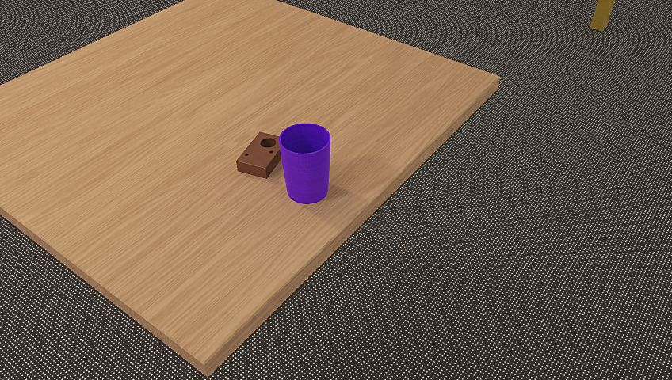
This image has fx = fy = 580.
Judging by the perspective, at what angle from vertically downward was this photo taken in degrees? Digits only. 48
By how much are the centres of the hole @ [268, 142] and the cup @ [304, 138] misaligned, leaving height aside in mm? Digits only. 107
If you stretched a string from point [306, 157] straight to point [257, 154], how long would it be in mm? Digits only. 141
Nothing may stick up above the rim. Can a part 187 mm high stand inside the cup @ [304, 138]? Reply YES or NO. NO
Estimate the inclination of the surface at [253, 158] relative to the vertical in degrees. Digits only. 90
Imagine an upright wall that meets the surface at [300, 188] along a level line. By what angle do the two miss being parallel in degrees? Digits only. 4
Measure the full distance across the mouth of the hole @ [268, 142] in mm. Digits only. 25
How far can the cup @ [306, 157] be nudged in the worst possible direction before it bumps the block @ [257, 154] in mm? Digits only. 35
